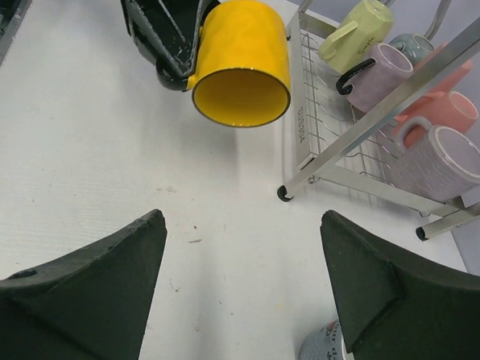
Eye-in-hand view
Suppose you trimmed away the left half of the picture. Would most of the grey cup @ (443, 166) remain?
yes
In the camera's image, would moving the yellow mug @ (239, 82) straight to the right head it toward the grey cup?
yes
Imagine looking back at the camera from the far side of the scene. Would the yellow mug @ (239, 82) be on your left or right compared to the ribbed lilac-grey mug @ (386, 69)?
right
